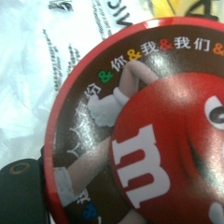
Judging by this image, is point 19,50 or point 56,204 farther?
point 19,50

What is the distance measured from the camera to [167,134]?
0.195 ft

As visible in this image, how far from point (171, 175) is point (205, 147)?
0.044ft

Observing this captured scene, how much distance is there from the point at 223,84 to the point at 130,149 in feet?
0.115

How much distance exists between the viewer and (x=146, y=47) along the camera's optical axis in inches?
2.48

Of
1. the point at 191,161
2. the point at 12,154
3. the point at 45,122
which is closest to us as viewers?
the point at 191,161

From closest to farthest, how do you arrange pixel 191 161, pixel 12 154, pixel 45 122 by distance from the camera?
pixel 191 161
pixel 12 154
pixel 45 122

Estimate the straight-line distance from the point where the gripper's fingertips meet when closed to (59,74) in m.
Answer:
0.110

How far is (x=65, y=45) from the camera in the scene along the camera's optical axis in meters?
0.187

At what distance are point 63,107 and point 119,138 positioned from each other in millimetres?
19

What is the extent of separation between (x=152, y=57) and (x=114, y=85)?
1.5 cm

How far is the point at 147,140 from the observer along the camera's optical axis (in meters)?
0.060

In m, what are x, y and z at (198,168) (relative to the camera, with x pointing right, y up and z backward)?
(0.026, -0.017, -0.057)

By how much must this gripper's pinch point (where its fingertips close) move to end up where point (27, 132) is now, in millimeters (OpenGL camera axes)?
(-83, -7, -38)

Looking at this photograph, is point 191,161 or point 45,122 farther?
point 45,122

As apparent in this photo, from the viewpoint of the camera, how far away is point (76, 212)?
62 millimetres

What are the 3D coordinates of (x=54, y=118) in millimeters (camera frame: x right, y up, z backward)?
(-17, -2, -65)

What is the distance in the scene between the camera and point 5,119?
14.8 cm

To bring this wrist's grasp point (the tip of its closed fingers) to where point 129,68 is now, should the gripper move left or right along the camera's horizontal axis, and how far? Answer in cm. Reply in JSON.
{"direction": "left", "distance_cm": 2.1}

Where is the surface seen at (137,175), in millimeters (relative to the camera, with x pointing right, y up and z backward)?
(8, -19, -60)

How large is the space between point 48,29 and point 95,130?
159mm

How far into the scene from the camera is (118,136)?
62mm

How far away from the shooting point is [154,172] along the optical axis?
6.0cm

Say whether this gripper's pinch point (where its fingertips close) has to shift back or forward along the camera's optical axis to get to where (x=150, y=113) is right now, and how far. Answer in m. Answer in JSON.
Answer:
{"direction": "back", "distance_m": 0.049}

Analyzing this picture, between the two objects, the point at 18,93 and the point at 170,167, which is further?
the point at 18,93

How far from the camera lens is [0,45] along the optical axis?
5.98 inches

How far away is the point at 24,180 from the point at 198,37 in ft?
0.233
